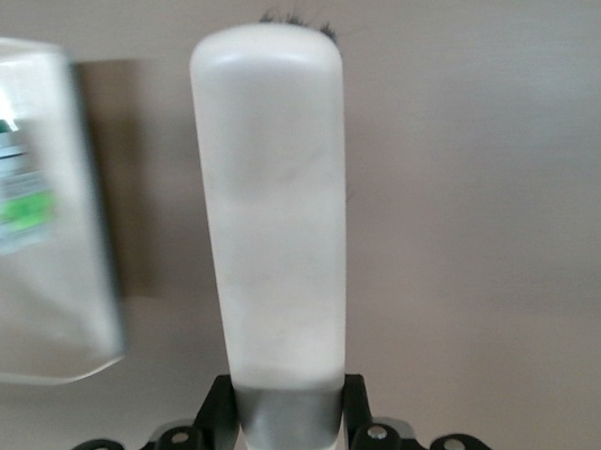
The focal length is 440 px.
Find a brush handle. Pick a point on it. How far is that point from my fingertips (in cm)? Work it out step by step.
Where the fingertips would meet: at (289, 396), depth ≈ 16.4 cm
Brush handle: at (266, 79), depth ≈ 11.8 cm
Ahead = object depth - fingertip depth = 11.8 - 16.4 = -4.6 cm
Right of the fingertips ≈ -0.3 cm
Down from the fingertips ≈ -10.3 cm
Distance = sqrt(ahead^2 + right^2 + down^2) = sqrt((-4.6)^2 + (-0.3)^2 + (-10.3)^2) = 11.3 cm
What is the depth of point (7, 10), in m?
0.293
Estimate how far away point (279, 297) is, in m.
0.137
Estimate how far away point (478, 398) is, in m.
0.341
